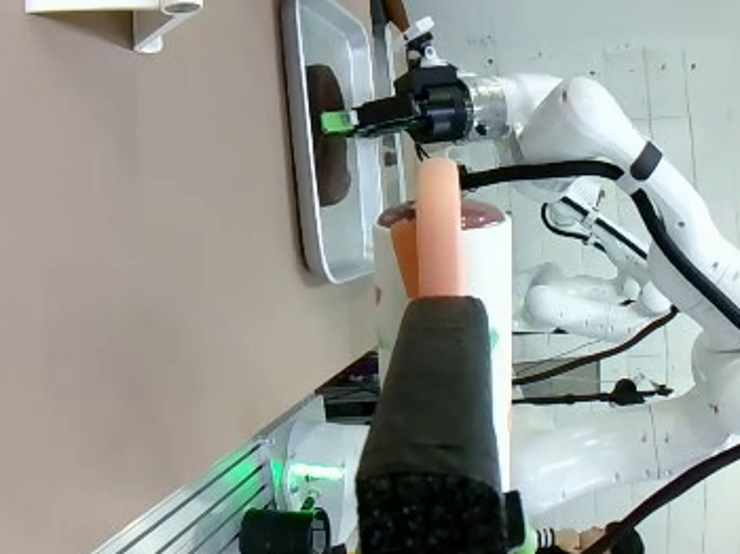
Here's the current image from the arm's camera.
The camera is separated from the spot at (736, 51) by 341 centimetres.
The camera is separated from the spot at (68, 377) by 44 centimetres.
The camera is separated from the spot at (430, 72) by 89 centimetres.
